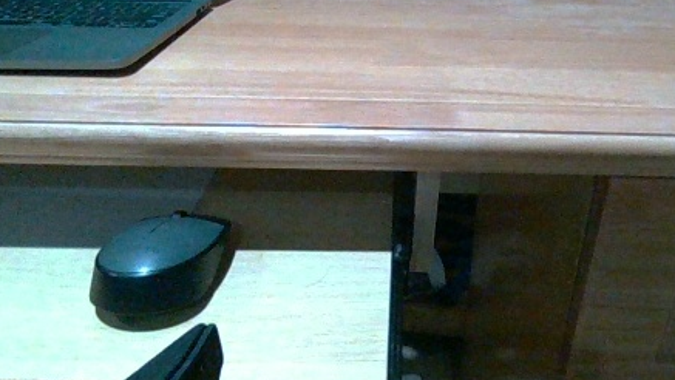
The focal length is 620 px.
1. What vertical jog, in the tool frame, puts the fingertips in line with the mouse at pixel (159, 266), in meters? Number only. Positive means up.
-0.111
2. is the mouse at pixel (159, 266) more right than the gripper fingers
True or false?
false
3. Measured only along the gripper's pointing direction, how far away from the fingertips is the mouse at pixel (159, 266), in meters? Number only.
0.175
